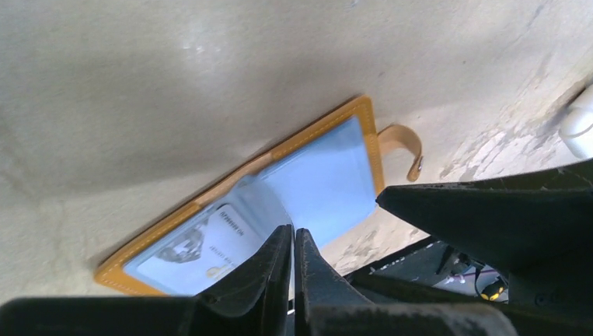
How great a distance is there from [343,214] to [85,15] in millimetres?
175

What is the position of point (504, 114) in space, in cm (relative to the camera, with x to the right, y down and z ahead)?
(17.7, -4.5, 27.6)

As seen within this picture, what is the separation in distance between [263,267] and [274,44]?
8.8 centimetres

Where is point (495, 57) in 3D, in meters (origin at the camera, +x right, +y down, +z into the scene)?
(0.132, -0.074, 0.217)

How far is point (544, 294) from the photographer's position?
13.8 centimetres

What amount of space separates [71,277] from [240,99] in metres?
0.114

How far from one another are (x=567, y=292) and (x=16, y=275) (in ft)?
0.747

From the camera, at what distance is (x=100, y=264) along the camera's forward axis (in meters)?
0.159

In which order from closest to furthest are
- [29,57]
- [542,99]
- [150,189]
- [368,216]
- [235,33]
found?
[29,57] < [235,33] < [150,189] < [368,216] < [542,99]

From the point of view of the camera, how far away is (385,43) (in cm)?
16.3

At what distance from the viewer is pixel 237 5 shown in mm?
119

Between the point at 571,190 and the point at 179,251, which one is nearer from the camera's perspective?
the point at 571,190

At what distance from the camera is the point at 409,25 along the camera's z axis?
164 millimetres

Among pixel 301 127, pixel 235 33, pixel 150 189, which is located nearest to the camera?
pixel 235 33

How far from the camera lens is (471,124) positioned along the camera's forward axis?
0.842 ft

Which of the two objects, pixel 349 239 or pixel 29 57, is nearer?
pixel 29 57

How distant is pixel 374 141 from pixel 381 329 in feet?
0.577

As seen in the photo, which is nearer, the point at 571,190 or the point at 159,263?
the point at 571,190

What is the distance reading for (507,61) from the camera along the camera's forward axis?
22.7 centimetres

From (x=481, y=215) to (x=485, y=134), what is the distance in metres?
0.168

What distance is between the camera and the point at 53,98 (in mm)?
109

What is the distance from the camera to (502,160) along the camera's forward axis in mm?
338

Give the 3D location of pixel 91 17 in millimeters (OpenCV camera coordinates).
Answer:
(-60, -44, 102)
